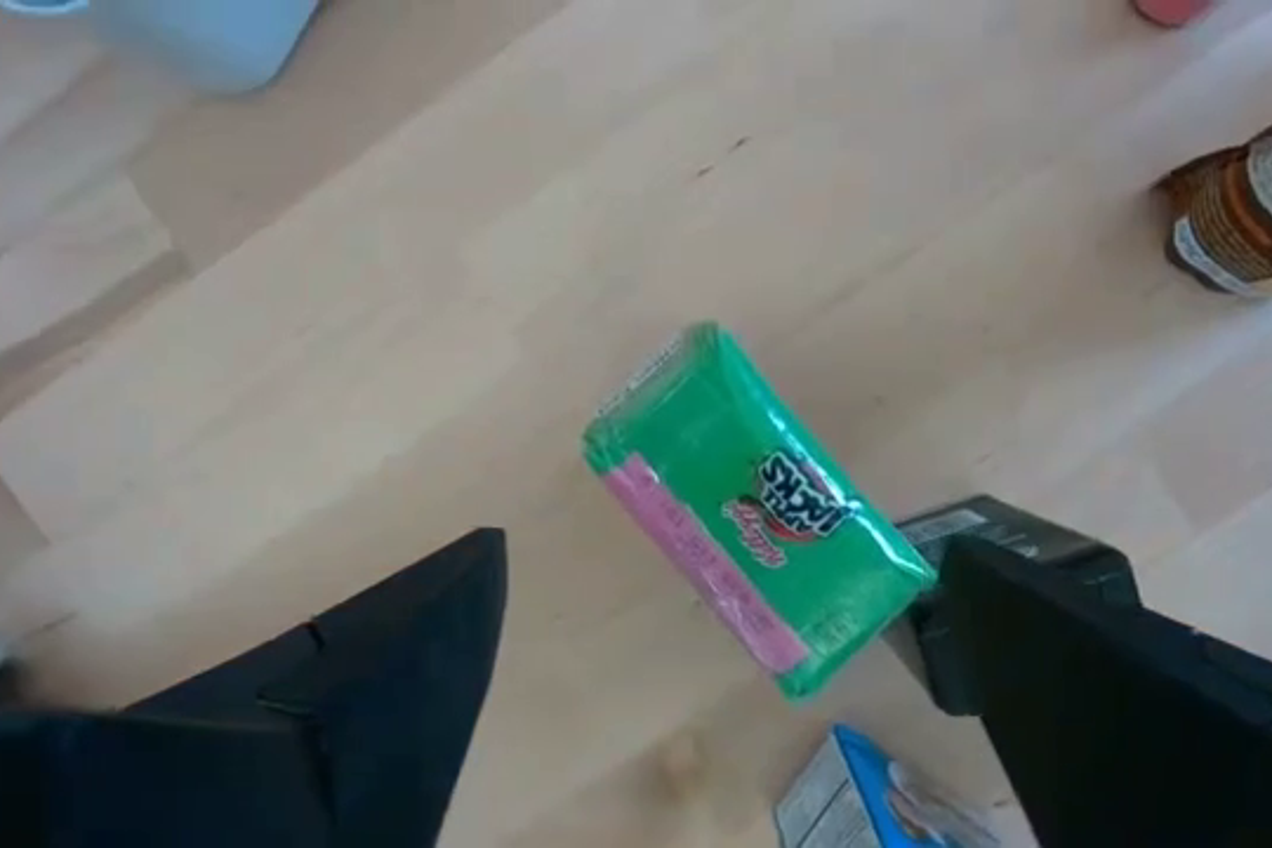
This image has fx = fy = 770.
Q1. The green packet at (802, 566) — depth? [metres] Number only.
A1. 0.150

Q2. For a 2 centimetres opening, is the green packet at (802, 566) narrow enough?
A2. no

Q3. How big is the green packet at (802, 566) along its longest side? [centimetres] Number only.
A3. 7.2

